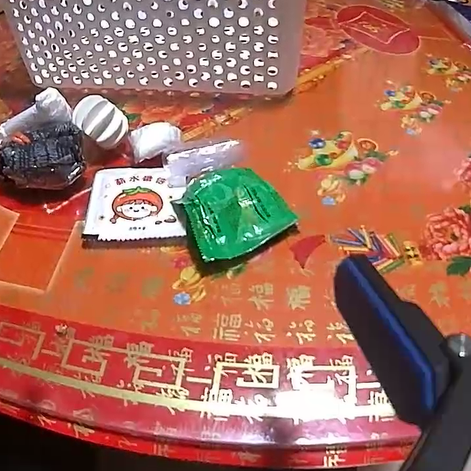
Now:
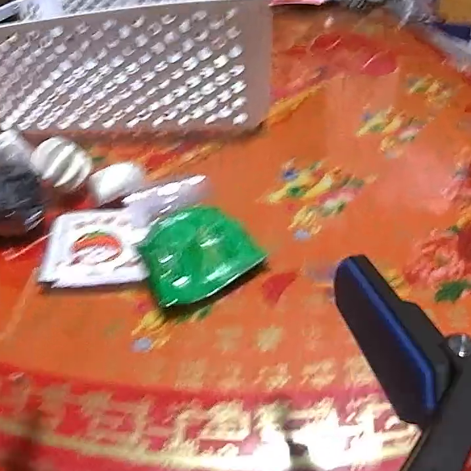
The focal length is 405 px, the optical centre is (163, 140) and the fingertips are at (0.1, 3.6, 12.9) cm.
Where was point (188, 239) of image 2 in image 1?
[226, 199]
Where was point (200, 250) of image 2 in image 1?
[238, 211]
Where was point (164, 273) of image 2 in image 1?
[205, 230]
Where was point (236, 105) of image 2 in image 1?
[269, 72]
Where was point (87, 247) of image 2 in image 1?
[128, 203]
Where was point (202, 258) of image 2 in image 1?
[238, 218]
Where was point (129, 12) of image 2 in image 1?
out of view
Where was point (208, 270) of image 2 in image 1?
[244, 229]
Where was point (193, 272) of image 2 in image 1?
[230, 230]
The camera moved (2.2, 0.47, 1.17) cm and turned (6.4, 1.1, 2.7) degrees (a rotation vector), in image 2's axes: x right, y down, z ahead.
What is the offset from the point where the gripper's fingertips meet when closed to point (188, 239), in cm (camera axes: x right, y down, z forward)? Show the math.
In image 1: (226, 199)
Lens distortion: small
Without the rotation = (226, 199) rotated by (-6.4, -1.1, -2.7) degrees = (223, 243)
Shift in x = 223 - 188 = 35 px
Pixels from centre = 223 - 163 = 60 px
Depth = (focal length × move right - pixels from centre × move ahead) / shift = (405 × 2.2 - 60 × 1.17) / 35 = (891 - 70.2) / 35 = 820.8 / 35 = 23.5 cm
Right of the camera ≈ 1.5 cm
Down from the camera ≈ 5.9 cm
Offset = (right, down, depth) - fingertips = (1.5, 5.9, 23.5) - (0.1, 3.6, 12.9) = (1.4, 2.3, 10.6) cm
If I closed now, would that point be between the fingertips? no
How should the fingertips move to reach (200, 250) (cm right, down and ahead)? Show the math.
In image 1: (238, 211)
Lens distortion: small
Without the rotation = (238, 211) rotated by (-6.4, -1.1, -2.7) degrees = (236, 255)
Shift in x = 236 - 200 = 36 px
Pixels from centre = 236 - 163 = 73 px
Depth = (focal length × move right - pixels from centre × move ahead) / shift = (405 × 2.2 - 73 × 1.17) / 36 = (891 - 85.41) / 36 = 805.59 / 36 = 22.4 cm
Right of the camera ≈ 2.1 cm
Down from the camera ≈ 6.3 cm
Offset = (right, down, depth) - fingertips = (2.1, 6.3, 22.4) - (0.1, 3.6, 12.9) = (2.0, 2.7, 9.5) cm
If I closed now, would that point be between the fingertips? no
